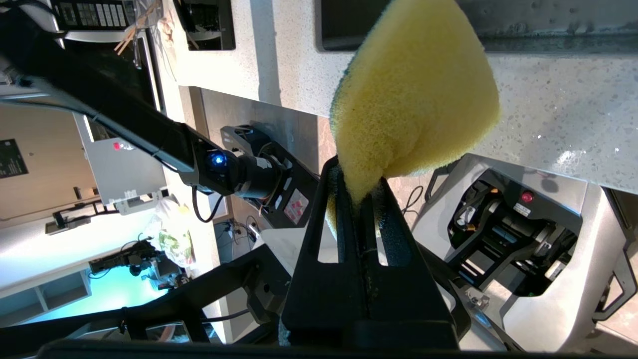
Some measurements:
is the surface at (194, 167) closer than 50 inches to the camera
=> yes
depth from camera for the surface at (471, 210)
(in inches) Just the number.
=> 42.1
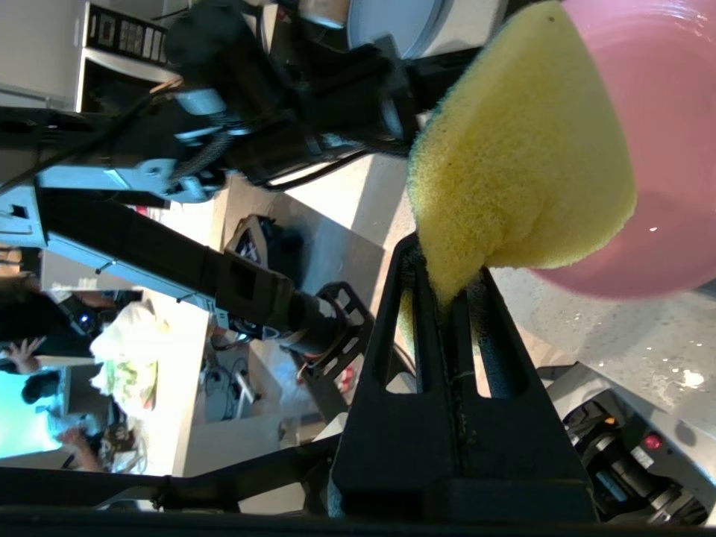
is the surface at (366, 278) closer than 100 inches to the camera
=> yes
depth from camera for the surface at (233, 406)
(in inches) Just the number.
=> 128.2
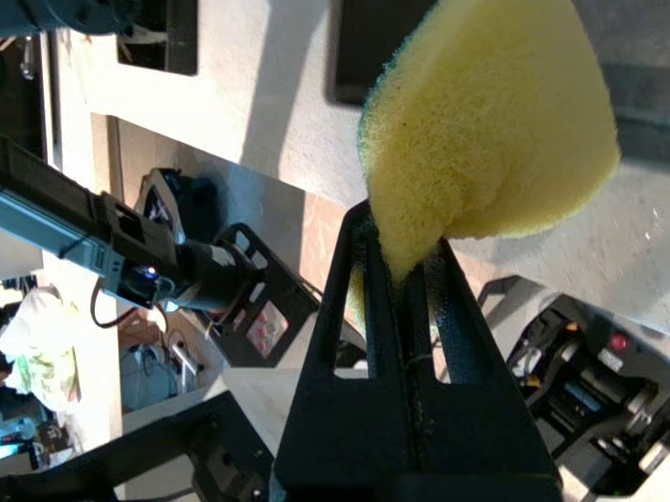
is the surface at (268, 104) closer than 10 inches to the camera
=> no
depth from camera for the surface at (185, 435)
(in inches) Just the number.
=> 14.5
